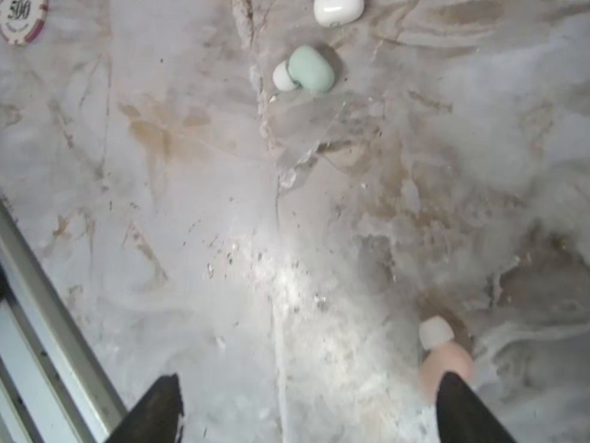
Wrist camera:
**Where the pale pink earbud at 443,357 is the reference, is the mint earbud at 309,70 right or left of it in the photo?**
left

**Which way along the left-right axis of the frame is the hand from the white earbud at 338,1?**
left

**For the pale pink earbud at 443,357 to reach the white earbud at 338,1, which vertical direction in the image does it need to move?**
up

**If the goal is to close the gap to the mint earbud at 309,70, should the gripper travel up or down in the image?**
up

